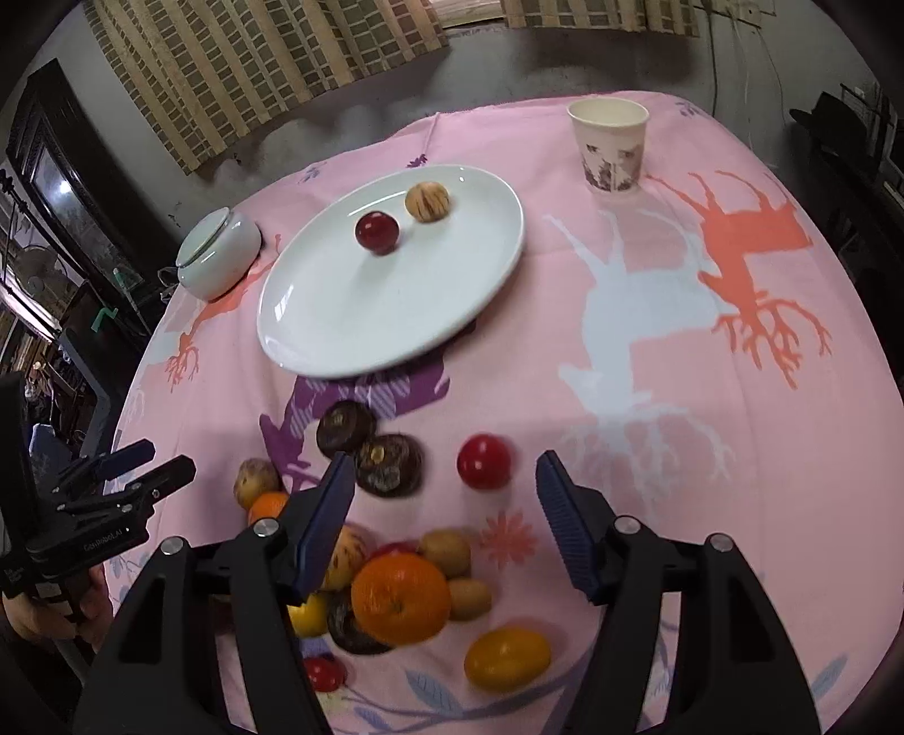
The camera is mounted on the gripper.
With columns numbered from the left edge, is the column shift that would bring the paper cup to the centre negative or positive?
Negative
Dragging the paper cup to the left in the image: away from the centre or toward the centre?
Toward the centre
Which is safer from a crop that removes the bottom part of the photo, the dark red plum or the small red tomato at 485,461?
The dark red plum
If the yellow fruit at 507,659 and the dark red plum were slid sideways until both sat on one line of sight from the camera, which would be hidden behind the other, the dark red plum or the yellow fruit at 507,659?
The dark red plum
